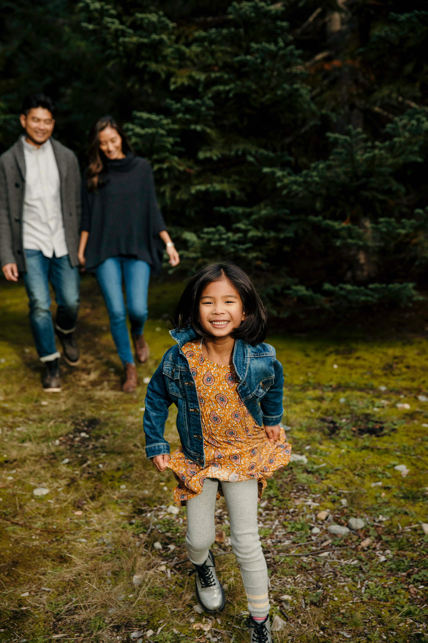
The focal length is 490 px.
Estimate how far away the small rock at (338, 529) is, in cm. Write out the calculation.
Endpoints: (327, 527), (349, 532)
True size ≈ 13.1 cm
Size in the image = √((349 − 327)² + (532 − 527)²) = 23 px
Distance from the camera = focal length × true size ÷ size in the image = 490 × 13.1 ÷ 23 = 279.1 cm
